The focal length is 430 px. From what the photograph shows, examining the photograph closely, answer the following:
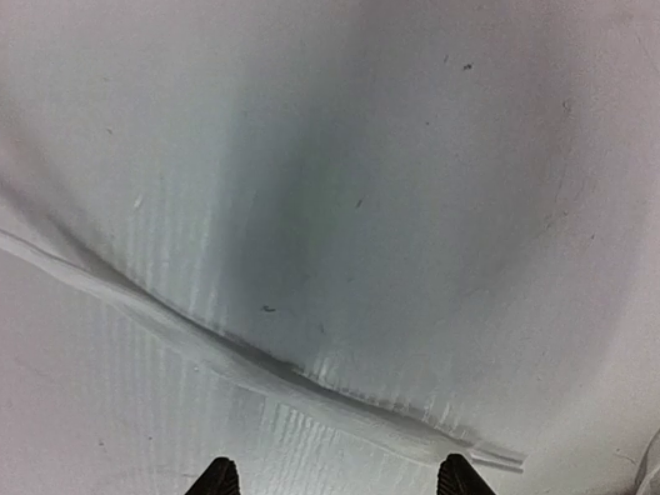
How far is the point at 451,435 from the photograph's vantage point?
115mm

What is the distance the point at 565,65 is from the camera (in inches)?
3.44

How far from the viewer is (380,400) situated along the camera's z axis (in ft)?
0.37

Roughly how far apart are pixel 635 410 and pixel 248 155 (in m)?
0.14

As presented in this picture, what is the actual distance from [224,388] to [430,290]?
0.06 m

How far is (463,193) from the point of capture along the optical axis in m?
0.10

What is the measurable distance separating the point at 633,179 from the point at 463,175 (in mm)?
48

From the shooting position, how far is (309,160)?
9.9cm

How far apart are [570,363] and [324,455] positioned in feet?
0.26

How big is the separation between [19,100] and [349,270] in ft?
0.36

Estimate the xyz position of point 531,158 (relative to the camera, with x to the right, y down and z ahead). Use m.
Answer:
(0.048, -0.022, 0.094)

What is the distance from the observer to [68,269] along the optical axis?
113 millimetres

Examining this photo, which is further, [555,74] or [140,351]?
[140,351]

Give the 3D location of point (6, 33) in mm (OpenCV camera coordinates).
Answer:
(-101, -67, 97)

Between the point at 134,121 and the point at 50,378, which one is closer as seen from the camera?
the point at 134,121

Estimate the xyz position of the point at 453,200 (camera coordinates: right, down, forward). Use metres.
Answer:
(0.029, -0.011, 0.099)

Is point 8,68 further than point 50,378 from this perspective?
No

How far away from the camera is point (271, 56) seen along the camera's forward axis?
0.09 metres

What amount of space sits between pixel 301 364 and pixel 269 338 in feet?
0.04

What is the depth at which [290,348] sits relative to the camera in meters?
0.11

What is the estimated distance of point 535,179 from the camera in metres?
0.10
